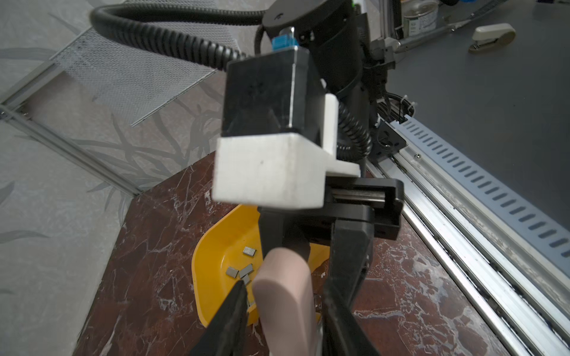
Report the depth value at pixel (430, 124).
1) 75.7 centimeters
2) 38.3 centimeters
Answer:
2
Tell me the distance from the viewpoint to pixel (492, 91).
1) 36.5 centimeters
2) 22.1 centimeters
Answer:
1
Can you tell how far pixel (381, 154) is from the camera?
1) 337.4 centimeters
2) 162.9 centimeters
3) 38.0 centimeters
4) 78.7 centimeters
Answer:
3
